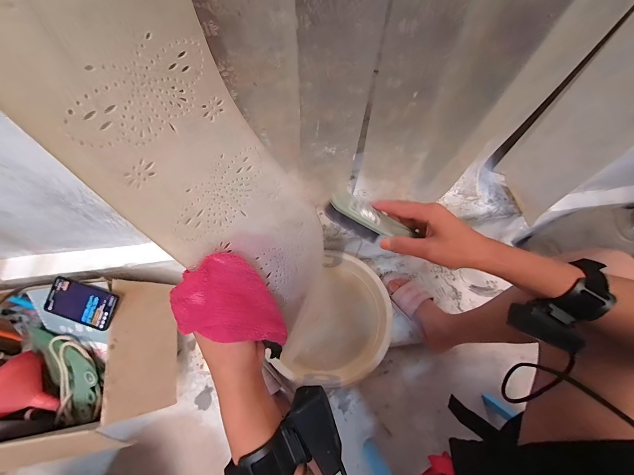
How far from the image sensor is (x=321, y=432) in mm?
232

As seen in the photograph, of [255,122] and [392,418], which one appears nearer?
[255,122]

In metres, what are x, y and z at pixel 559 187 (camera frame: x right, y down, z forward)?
(0.484, -0.101, 0.535)

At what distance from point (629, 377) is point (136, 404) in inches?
29.20

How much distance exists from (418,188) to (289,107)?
0.391 meters

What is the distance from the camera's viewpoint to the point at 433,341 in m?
0.686

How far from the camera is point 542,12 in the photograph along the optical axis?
33.6 cm

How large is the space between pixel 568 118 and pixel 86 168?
2.716 ft

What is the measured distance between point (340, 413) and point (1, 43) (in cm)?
81.4

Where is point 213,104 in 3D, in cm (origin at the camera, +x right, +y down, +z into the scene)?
(-8.8, -11.3, 22.8)

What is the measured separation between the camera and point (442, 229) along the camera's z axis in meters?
0.303

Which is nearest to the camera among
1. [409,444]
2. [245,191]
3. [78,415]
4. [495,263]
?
[245,191]

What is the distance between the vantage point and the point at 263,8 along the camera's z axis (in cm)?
32.9

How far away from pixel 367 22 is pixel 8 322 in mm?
934

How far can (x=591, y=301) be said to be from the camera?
273 mm

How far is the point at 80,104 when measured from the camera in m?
0.151

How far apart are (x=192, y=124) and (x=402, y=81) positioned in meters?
0.381

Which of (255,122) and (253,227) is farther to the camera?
(255,122)

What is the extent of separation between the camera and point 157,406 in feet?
1.729

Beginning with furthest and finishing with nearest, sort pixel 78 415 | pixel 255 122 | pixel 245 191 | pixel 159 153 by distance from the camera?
pixel 78 415, pixel 255 122, pixel 245 191, pixel 159 153

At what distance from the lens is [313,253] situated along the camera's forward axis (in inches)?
13.19

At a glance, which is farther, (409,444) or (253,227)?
(409,444)

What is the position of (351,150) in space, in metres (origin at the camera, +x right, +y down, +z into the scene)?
(0.075, -0.188, 0.576)
